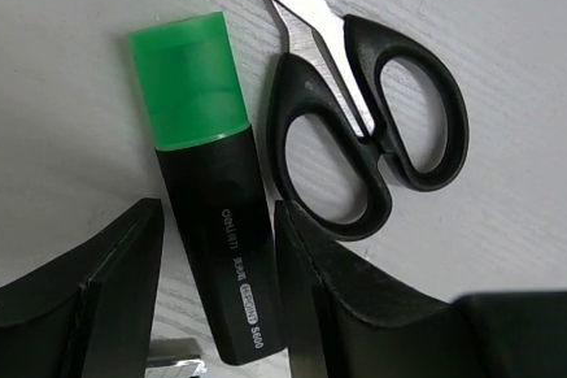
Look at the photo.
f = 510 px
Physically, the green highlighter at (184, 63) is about 10.2 cm in length.
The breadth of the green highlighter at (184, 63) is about 2.6 cm.
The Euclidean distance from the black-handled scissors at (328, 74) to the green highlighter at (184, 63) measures 4.3 cm.
